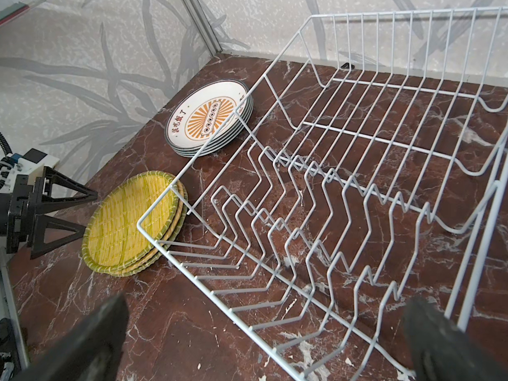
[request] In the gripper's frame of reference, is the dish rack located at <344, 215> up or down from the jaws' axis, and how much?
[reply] down by 0.159m
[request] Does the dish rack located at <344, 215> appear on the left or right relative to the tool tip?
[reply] right
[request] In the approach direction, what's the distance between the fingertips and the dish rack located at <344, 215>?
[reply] 0.243m
